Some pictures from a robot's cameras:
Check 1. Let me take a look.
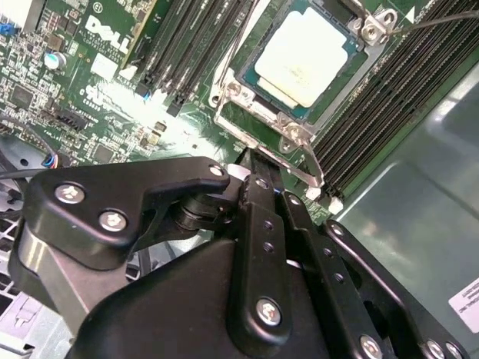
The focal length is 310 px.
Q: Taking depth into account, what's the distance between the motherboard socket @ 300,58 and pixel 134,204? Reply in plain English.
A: Close to 137 millimeters.
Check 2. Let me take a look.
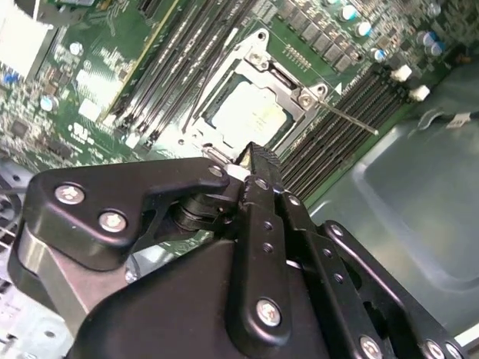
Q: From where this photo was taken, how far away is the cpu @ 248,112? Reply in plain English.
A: Somewhere near 220 millimeters.
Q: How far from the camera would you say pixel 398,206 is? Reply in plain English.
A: Somewhere near 191 millimeters.
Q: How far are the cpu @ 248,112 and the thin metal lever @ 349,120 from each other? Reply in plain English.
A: Just about 76 millimeters.
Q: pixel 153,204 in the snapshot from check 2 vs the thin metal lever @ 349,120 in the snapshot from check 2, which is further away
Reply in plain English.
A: Farther: the thin metal lever @ 349,120 in the snapshot from check 2
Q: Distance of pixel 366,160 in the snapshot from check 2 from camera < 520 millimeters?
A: yes
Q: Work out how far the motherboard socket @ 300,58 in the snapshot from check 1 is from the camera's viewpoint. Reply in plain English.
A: Close to 175 millimeters.
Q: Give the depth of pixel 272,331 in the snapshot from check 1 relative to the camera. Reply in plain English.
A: The depth is 61 millimeters.
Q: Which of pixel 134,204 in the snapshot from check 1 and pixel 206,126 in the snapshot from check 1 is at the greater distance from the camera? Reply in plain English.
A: I think pixel 206,126 in the snapshot from check 1.
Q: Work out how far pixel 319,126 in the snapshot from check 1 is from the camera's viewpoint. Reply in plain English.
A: The camera is 200 millimeters from pixel 319,126 in the snapshot from check 1.
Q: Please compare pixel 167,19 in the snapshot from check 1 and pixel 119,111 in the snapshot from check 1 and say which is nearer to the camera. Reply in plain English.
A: Pixel 167,19 in the snapshot from check 1, by the look of it.
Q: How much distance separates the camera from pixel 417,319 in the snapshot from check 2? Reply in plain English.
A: 91 millimeters from the camera.
